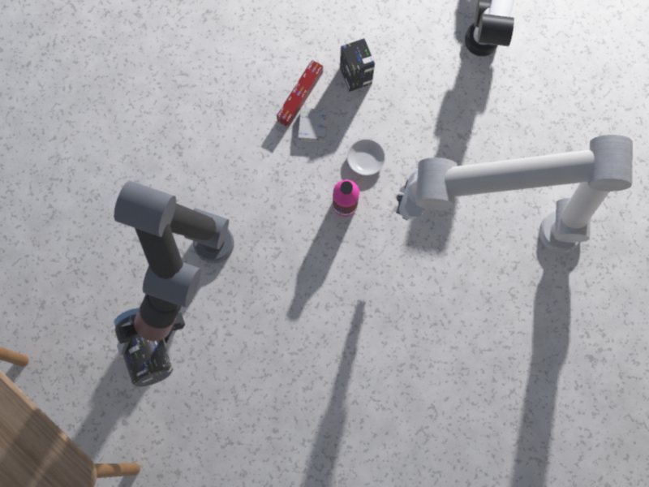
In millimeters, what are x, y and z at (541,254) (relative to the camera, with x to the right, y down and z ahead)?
(543, 27, 2237)

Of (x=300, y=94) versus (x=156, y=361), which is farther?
(x=300, y=94)

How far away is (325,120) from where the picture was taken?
7.511 feet

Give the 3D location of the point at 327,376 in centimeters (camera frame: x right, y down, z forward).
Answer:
(0.7, 32.1, 216.2)

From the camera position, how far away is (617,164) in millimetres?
1697

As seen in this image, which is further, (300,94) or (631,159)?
(300,94)

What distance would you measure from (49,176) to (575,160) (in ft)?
4.29

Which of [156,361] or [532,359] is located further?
[532,359]

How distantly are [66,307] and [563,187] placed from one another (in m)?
1.28

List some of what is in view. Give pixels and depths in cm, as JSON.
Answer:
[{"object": "bottle", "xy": [345, 198], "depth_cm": 214.1}, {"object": "jar", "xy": [143, 355], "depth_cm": 181.5}]

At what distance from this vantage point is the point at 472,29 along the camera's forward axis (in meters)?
2.34

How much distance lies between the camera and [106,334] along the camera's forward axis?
2.18 metres

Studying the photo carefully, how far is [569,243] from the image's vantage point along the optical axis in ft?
7.24

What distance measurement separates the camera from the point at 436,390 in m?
2.16

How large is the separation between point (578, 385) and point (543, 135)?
642mm

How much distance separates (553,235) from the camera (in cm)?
221.2

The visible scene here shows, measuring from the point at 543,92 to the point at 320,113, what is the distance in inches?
23.19

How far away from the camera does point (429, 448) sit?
83.59 inches
